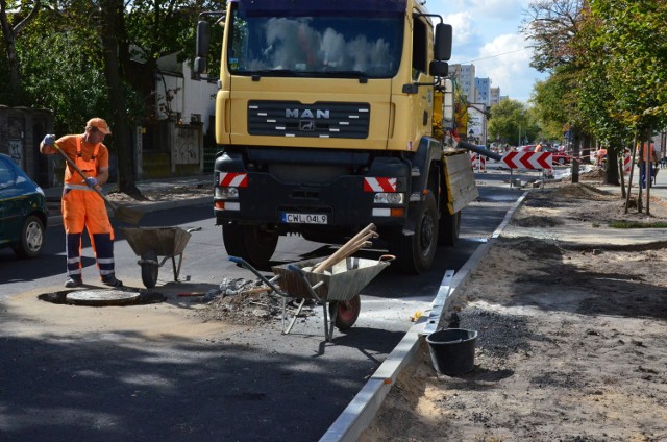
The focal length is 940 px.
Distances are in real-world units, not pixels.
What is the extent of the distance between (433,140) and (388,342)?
180 inches

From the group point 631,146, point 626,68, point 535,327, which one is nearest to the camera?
point 535,327

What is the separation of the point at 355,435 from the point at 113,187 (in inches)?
1053

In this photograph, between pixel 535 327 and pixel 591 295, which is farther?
pixel 591 295

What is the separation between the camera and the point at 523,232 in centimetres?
1747

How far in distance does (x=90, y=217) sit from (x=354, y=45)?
3556 mm

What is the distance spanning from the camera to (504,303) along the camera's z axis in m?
9.59

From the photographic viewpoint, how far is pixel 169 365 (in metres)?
6.70

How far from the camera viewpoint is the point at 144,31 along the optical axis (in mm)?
33406

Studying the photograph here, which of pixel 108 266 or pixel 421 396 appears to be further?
pixel 108 266

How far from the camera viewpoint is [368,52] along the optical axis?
10.8 metres

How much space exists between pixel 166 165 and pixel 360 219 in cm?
3051

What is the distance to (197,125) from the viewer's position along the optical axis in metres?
43.7

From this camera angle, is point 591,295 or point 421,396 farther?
point 591,295

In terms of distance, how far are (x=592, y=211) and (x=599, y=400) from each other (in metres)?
18.4

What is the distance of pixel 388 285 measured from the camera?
10.8 m

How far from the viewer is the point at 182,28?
32.7m

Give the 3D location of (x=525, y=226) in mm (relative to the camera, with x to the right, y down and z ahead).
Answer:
(3881, 116, 18969)

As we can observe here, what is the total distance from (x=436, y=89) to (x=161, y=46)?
21.9 meters

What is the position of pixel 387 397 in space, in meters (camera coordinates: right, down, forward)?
(0.34, 1.11, 5.90)

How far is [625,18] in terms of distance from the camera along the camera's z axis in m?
13.1

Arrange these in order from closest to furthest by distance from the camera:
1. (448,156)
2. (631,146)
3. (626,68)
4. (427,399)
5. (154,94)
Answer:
(427,399)
(448,156)
(626,68)
(631,146)
(154,94)

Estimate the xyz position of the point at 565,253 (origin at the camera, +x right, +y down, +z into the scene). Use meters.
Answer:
(3.57, 0.50, 14.45)
